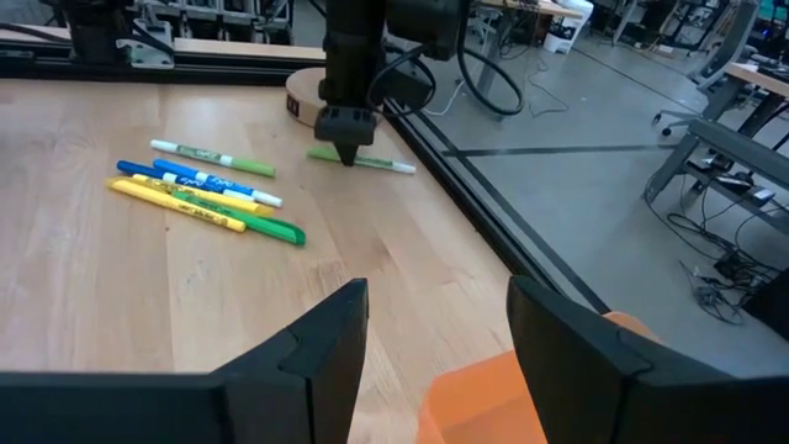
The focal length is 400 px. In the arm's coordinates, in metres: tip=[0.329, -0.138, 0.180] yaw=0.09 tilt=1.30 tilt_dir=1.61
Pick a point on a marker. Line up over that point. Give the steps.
Marker: pixel (376, 162)
Spot straight below the gripper: below the picture
Offset right in the picture ≈ -0.007 m
Offset up in the picture ≈ 0.364 m
Picture right, in the arm's axes = (cos(yaw), sin(yaw)) = (cos(0.09), sin(0.09)) = (0.996, 0.090)
Picture up, in the arm's axes = (-sin(yaw), cos(yaw)) = (-0.090, 0.996)
Move = offset right × picture right + offset up × picture up = -0.007 × (0.996, 0.090) + 0.364 × (-0.090, 0.996) = (-0.040, 0.362) m
Target = tip + move = (0.329, -0.138) + (-0.040, 0.362) = (0.289, 0.224) m
Distance to move = √((-0.040)² + 0.362²) = 0.364 m
Lined up already (within 0.02 m)? 0.364 ≥ 0.02, so no
